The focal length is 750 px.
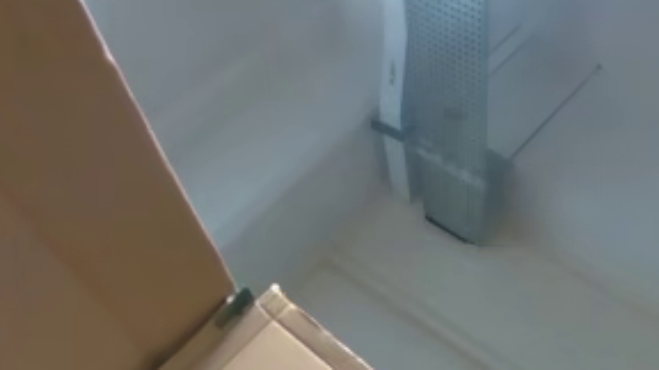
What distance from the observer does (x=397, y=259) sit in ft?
10.280

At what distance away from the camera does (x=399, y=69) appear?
2.602 m

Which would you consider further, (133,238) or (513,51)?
(513,51)

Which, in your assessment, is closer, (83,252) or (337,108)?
(83,252)

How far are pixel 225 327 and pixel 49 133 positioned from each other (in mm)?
444

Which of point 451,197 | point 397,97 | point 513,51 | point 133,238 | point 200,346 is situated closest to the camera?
point 133,238

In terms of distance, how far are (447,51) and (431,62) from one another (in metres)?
0.105

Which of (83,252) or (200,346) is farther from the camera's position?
(200,346)

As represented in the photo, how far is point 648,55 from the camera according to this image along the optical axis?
6.920 ft

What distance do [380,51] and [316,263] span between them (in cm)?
95.5

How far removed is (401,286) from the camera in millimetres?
3054

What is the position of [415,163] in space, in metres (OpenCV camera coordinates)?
(0.346, -0.086, 2.959)

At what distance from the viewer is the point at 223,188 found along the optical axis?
2.854 m

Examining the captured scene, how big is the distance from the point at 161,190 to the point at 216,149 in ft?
7.022

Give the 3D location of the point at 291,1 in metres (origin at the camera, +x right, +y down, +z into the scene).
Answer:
(-0.125, -0.676, 2.844)

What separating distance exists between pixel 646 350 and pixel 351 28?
1.746m

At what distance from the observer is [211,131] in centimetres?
292.8

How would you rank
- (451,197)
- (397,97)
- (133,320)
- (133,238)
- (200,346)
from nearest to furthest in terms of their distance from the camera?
(133,238), (133,320), (200,346), (397,97), (451,197)

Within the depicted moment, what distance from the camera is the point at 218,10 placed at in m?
2.648

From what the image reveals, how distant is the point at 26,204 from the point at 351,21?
2488mm

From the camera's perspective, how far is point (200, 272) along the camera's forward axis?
0.964 m

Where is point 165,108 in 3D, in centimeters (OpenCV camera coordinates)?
(-54.4, -26.1, 273.4)

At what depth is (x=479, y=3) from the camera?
209.4 cm
